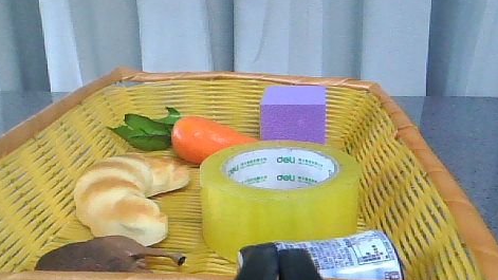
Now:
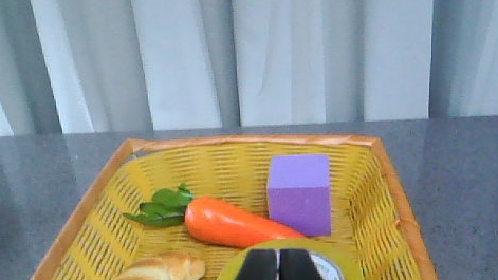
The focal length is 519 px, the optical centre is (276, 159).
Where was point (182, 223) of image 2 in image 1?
[168, 146]
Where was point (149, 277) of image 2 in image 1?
[129, 165]
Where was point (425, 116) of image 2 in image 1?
[423, 94]
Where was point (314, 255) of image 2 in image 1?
[307, 150]
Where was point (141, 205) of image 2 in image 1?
[125, 116]
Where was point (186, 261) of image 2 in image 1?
[170, 165]
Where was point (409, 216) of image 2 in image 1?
[409, 123]
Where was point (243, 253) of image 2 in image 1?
[232, 148]
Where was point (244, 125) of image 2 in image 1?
hidden
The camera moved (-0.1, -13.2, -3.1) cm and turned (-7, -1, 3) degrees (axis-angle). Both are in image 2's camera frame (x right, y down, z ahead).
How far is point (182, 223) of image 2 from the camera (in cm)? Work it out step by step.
Same point in image 1: (168, 146)
Lens distortion: small
Corrected for the turn = (168, 146) rotated by (7, 1, -3) degrees = (174, 88)
Disparity in y = 88 - 223 = -135 px
Pixels from centre = 88 - 159 = -71 px
Depth = (focal length * move down - pixels from centre * move ahead) / disparity = (519 * (-13.2) - (-71) * (-3.1)) / (-135) = (-6850.8 - 220.1) / (-135) = -7070.9 / (-135) = 52.4 cm
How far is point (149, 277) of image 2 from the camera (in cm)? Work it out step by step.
Same point in image 1: (129, 165)
Lens distortion: small
Corrected for the turn = (129, 165) rotated by (7, 1, -3) degrees = (137, 109)
Disparity in y = 109 - 277 = -168 px
Pixels from centre = 109 - 159 = -50 px
Depth = (focal length * move down - pixels from centre * move ahead) / disparity = (519 * (-13.2) - (-50) * (-3.1)) / (-168) = (-6850.8 - 155) / (-168) = -7005.8 / (-168) = 41.7 cm
